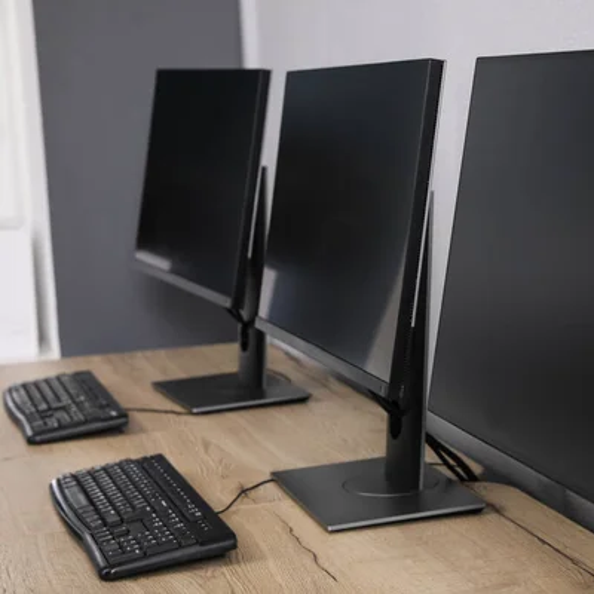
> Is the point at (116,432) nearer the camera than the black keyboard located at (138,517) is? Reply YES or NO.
NO
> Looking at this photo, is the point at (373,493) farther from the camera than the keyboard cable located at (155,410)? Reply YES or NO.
NO
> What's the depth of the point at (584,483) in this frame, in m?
Around 1.333 m
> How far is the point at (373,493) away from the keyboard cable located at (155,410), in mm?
Around 527 mm
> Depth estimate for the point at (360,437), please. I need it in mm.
Around 2049 mm
